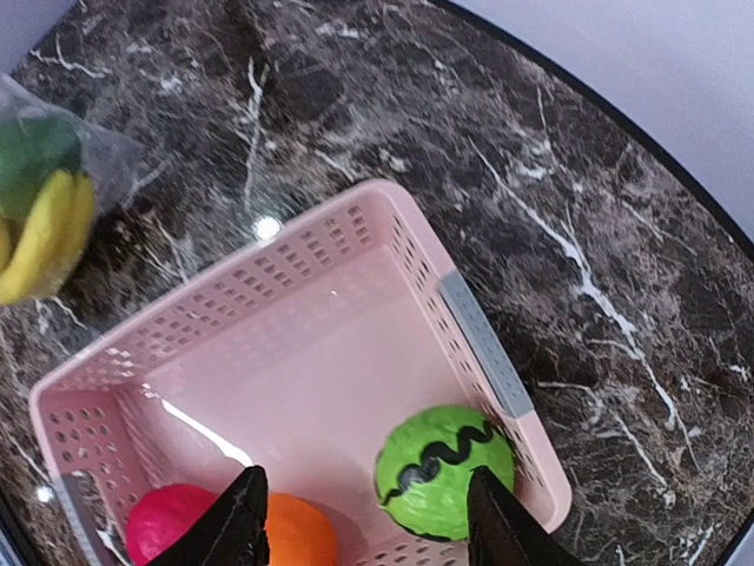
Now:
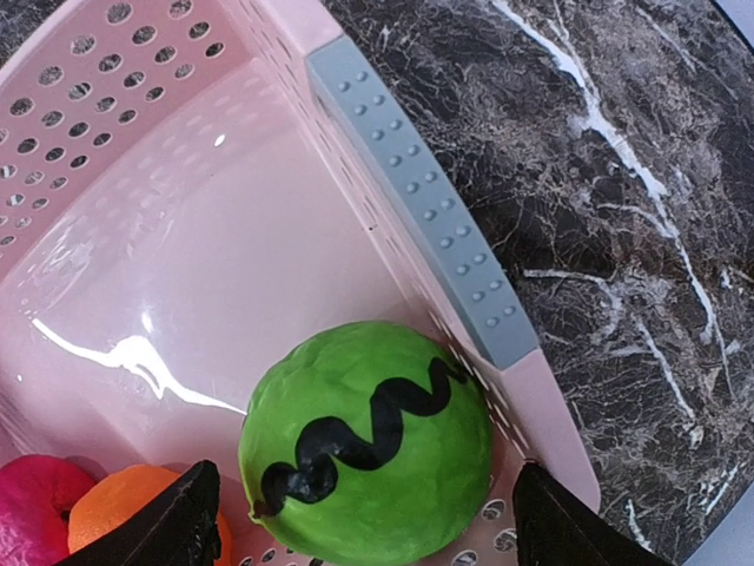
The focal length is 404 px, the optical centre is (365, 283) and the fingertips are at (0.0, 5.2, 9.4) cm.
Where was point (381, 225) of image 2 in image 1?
[457, 355]
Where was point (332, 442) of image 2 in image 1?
[437, 453]
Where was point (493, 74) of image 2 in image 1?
[524, 262]
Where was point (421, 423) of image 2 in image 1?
[479, 446]
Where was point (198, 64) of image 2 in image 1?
[355, 248]
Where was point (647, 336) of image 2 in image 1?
[622, 424]
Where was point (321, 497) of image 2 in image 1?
[430, 479]
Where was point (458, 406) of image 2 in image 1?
[497, 442]
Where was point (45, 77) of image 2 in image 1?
[281, 249]
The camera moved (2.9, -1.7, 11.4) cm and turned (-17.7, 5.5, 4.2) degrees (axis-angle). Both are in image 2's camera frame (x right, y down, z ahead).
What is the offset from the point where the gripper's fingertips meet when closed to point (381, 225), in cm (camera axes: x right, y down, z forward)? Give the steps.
Match in image 1: (457, 355)
Lens distortion: too large to triangulate
Depth ≈ 13.4 cm
Right of the camera = (x - centre x) * depth / focal length = (381 - 365) * 13.4 / 404 = 0.5 cm
Down from the camera = (y - centre y) * depth / focal length = (225 - 283) * 13.4 / 404 = -1.9 cm
Offset = (right, down, depth) - fingertips = (0.5, -1.9, 13.4) - (0.0, 5.2, 9.4) = (0.5, -7.1, 4.0) cm
Between the fingers? no
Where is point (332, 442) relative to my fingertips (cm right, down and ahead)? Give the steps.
Match in image 1: (437, 453)
Lens distortion: too large to triangulate
Depth ≈ 8.8 cm
Right of the camera ≈ -0.8 cm
Down from the camera ≈ 3.7 cm
Offset = (right, down, depth) - fingertips = (-0.8, 3.7, 8.8) - (0.0, 5.2, 9.4) = (-0.8, -1.5, -0.6) cm
Between the fingers? maybe
